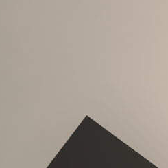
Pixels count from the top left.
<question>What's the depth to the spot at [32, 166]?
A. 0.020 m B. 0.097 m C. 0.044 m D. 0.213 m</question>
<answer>D</answer>
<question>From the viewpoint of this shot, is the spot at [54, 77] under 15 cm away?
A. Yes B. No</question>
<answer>B</answer>
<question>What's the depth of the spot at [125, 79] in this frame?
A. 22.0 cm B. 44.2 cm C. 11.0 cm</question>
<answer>A</answer>
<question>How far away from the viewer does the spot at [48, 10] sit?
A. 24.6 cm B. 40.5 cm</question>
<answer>A</answer>
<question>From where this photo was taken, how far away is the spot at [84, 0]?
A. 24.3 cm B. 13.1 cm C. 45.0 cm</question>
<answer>A</answer>
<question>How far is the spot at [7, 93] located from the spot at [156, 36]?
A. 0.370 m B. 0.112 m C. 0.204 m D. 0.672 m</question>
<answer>B</answer>
